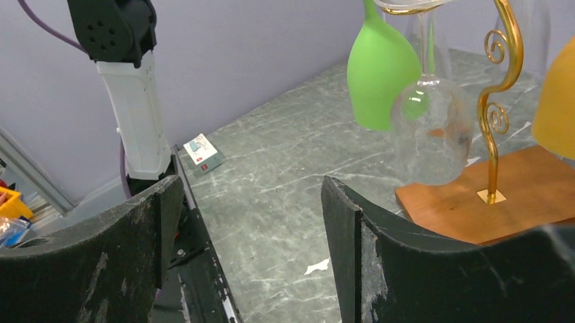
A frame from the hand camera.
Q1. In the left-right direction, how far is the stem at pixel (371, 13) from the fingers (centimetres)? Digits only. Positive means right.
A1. 11.1

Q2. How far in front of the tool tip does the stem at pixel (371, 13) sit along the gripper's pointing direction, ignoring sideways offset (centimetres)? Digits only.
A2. 22.2

